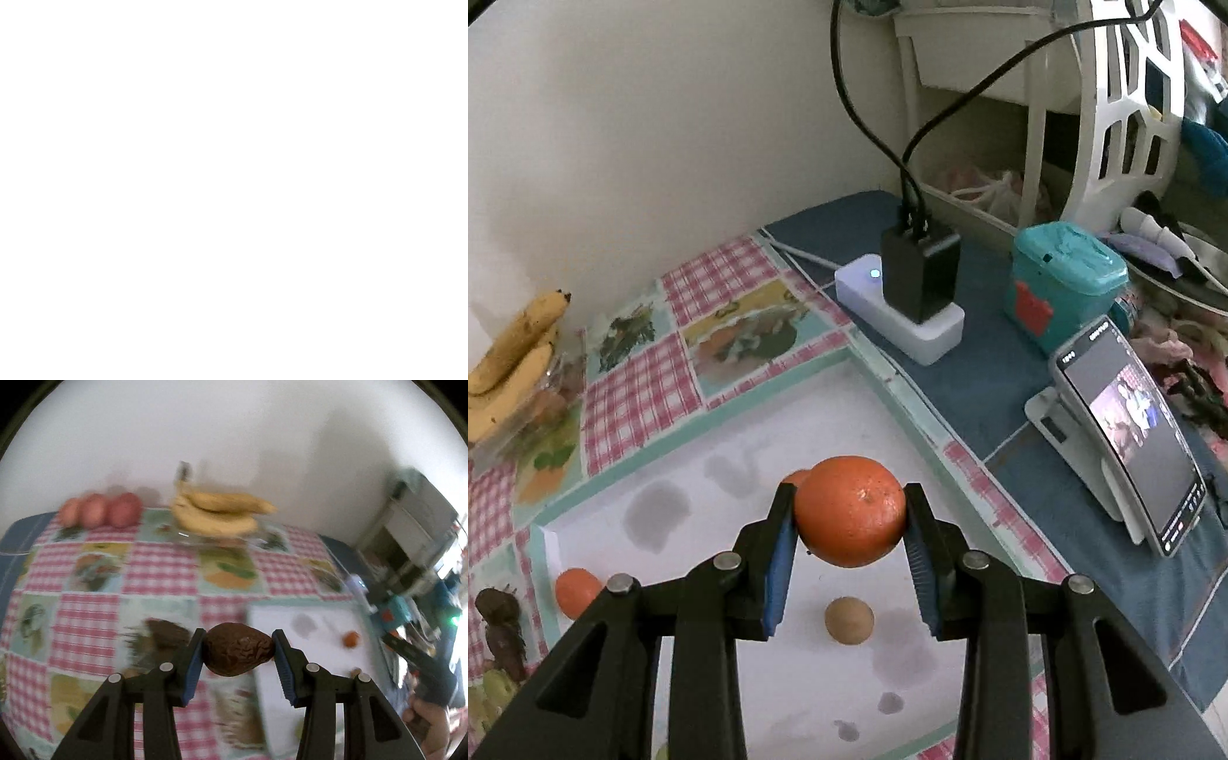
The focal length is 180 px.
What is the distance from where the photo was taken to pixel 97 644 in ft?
0.593

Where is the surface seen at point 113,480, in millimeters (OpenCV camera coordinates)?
(-293, -248, 295)

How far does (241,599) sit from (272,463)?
32.8cm

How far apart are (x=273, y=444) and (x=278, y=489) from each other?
12.6cm

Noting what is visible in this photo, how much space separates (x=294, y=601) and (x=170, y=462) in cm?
38.5

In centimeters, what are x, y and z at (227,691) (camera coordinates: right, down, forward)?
(-1.2, 13.8, 20.6)

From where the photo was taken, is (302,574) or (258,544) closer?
(302,574)

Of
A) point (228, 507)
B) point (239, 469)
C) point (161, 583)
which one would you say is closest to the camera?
point (161, 583)

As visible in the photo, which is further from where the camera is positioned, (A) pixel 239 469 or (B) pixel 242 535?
(A) pixel 239 469

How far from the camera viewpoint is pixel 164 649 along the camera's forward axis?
191mm

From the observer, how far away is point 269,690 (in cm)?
21.7

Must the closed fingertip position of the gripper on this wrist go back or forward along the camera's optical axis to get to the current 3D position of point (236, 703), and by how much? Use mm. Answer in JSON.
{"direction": "forward", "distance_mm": 68}

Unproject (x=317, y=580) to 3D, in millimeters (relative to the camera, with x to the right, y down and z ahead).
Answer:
(182, -13, 379)

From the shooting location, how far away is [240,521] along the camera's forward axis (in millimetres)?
317

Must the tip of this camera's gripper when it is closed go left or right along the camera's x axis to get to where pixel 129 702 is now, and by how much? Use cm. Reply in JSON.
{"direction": "left", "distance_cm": 4.8}

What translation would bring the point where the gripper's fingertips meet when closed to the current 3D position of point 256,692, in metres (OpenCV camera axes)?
(0.027, 0.110, 0.082)

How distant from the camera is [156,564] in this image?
281 mm

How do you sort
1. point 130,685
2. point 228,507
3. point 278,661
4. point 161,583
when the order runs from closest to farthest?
1. point 130,685
2. point 278,661
3. point 161,583
4. point 228,507

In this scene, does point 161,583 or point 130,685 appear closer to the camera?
point 130,685

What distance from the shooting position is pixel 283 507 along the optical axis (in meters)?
0.454

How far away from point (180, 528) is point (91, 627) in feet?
0.688

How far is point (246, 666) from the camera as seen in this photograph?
3.70 inches

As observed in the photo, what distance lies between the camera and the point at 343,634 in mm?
312

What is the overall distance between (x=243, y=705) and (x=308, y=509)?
507mm

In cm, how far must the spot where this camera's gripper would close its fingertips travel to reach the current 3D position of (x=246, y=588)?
17.9

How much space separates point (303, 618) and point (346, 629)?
11.9 cm

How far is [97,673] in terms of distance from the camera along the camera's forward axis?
159 mm
